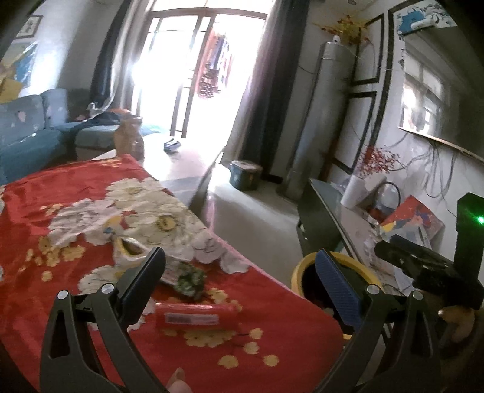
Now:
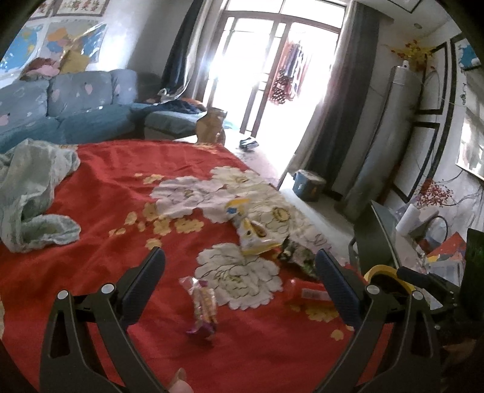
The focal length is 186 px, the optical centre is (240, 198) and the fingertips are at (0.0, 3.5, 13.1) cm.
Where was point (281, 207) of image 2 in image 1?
[169, 214]
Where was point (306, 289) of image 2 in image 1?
[170, 313]
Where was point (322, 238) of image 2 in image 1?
[215, 242]
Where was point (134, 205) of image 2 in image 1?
[32, 241]
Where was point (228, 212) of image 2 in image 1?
[105, 233]
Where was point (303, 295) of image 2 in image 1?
[168, 320]
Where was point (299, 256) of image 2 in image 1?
[173, 272]
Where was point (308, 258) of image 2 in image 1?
[185, 272]
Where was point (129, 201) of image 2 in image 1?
[29, 238]
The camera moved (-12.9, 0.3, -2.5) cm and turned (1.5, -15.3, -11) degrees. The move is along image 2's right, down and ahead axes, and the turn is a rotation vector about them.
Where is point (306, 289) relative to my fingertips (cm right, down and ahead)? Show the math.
Match in image 1: (170, 313)
Lens distortion: too large to triangulate
Estimated depth ≈ 19.3 cm
Right of the camera ≈ 7.8 cm
Down from the camera ≈ 10.8 cm
From the fingertips = (right, down, depth) - fingertips = (7.8, 10.8, 19.3) - (0.0, 3.5, 13.1) = (7.8, 7.3, 6.2) cm
Between the fingers? no
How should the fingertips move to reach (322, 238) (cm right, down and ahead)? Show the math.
Match in image 1: (215, 242)
Lens distortion: too large to triangulate
Estimated depth ≈ 31.8 cm
Right of the camera ≈ 15.2 cm
Down from the camera ≈ 7.5 cm
From the fingertips = (right, down, depth) - fingertips = (15.2, 7.5, 31.8) - (0.0, 3.5, 13.1) = (15.2, 4.0, 18.7) cm
Between the fingers? no
